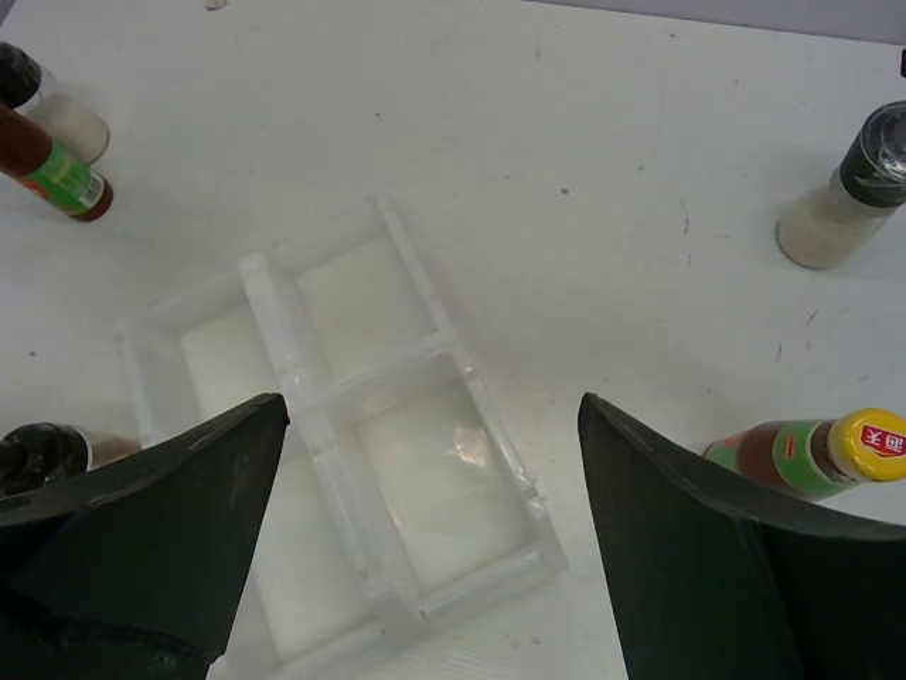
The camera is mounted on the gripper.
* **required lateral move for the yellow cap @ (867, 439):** Right.
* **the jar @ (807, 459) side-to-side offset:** Right 187 millimetres.
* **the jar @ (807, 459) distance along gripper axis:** 53 millimetres.
